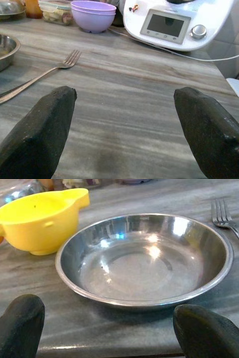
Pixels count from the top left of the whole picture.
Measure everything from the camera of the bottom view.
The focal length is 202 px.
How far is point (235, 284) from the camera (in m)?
0.186
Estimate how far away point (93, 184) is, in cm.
46.0
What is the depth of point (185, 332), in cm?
9.0
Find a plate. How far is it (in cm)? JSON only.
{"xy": [145, 258], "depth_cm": 23.1}
